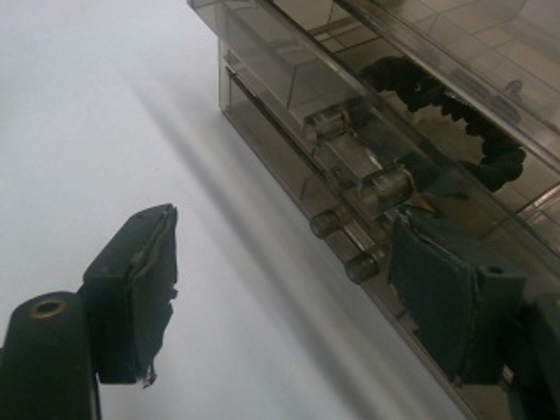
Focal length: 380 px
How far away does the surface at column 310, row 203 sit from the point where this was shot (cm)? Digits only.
18.8
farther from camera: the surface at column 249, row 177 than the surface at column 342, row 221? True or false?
True
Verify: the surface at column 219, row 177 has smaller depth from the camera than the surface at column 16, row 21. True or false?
True
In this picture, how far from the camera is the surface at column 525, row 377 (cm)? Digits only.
6.6
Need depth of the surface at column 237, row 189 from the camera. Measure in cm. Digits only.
20.3
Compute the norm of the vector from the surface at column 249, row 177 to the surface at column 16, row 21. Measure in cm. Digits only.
22.6
